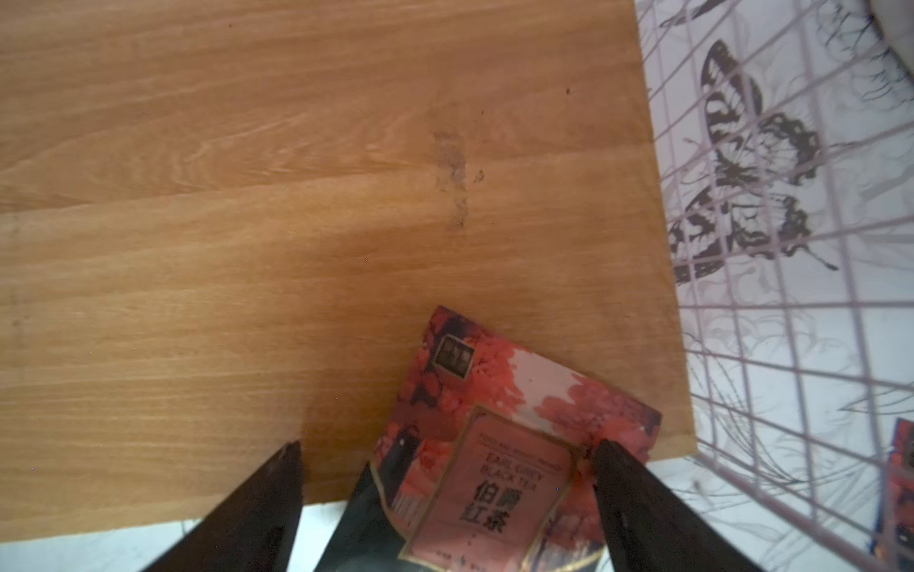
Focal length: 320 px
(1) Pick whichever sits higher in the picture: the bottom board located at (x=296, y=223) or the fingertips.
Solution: The bottom board located at (x=296, y=223)
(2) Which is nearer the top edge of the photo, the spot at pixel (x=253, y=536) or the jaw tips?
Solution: The jaw tips
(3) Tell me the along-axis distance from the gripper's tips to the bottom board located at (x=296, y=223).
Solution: About 3.4 centimetres
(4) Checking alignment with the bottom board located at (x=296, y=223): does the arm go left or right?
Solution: Left
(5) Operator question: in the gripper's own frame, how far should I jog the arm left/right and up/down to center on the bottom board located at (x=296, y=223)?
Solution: Left: 4.8 centimetres, up: 5.8 centimetres
